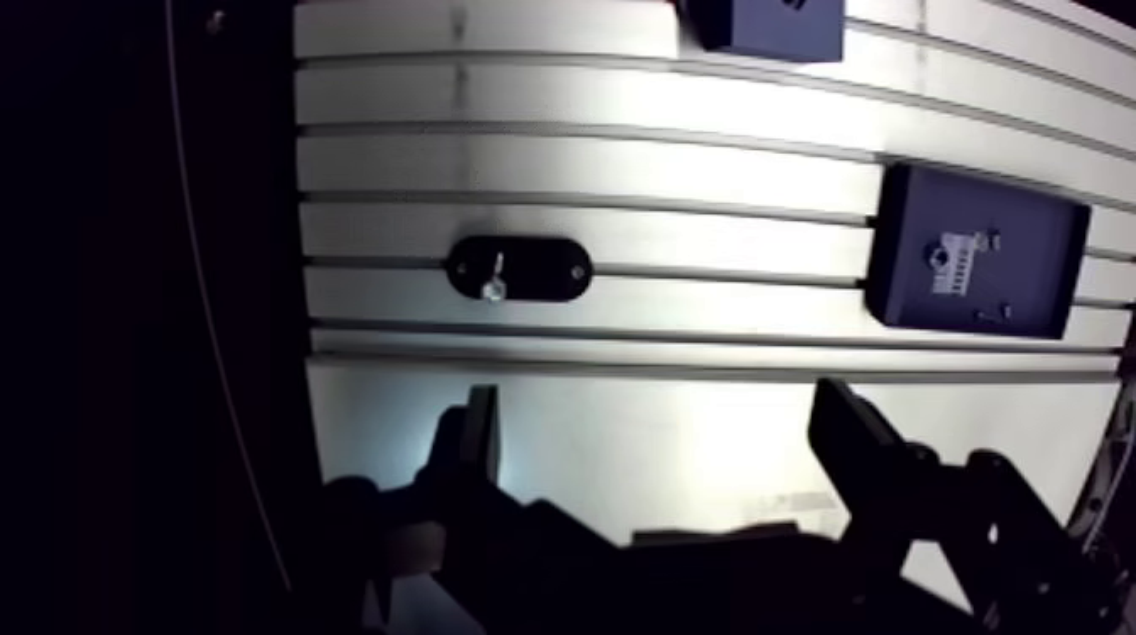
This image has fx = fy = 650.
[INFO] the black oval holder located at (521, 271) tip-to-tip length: 0.106 m
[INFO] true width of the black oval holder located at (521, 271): 0.044 m
